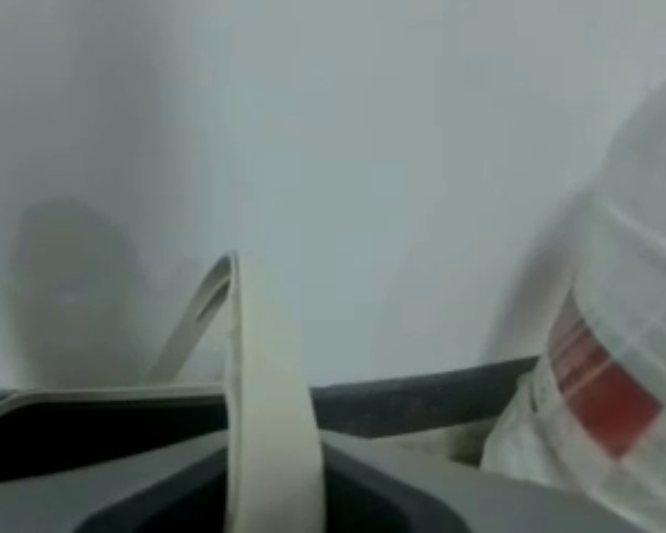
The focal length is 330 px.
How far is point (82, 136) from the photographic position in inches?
7.54

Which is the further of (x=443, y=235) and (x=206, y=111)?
(x=443, y=235)

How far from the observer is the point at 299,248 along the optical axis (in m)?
0.272

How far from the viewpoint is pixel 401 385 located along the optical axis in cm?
37.0

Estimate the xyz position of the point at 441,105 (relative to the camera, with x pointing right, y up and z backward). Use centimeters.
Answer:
(8.6, 12.3, -24.2)

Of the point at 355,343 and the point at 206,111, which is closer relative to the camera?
the point at 206,111

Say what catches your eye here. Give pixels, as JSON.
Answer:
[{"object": "pale strap handle", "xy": [273, 430]}]

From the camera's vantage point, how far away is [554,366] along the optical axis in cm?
24.8

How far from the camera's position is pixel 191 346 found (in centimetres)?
29.2

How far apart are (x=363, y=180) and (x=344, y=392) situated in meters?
0.231

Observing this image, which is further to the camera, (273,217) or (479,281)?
(479,281)

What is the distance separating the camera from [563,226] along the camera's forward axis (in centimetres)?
31.9

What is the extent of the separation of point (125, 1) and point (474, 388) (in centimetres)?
51.1

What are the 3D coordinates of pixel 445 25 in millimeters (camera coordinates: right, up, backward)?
(89, 177, -215)

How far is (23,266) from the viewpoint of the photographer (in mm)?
219

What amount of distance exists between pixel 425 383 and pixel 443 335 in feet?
0.223

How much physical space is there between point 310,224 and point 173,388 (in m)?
0.165

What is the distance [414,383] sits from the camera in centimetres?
37.2
